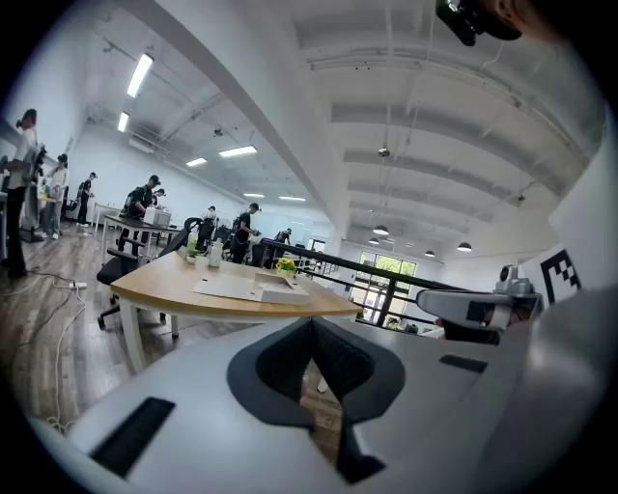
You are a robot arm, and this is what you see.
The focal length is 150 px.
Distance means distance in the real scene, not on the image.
Estimate the distance that separates the point at (348, 164) and the point at (198, 308).
It's about 4.60 meters.
Which of the point at (383, 135) and the point at (367, 243) is at the greater distance from the camera?
The point at (367, 243) is further.
Okay, the point at (198, 308) versus the point at (348, 164): which one's closer to the camera?
The point at (198, 308) is closer.
Please compute the straight-line distance between the point at (419, 212) and the point at (367, 243).
2.51 meters or so.
Find the distance between the point at (322, 129) and the camera.
2.20 meters from the camera.
Depth to the point at (380, 238), please.
6.10 meters.
Checking: how far is the point at (419, 212) from my camera right now?
That's 4.93 meters.
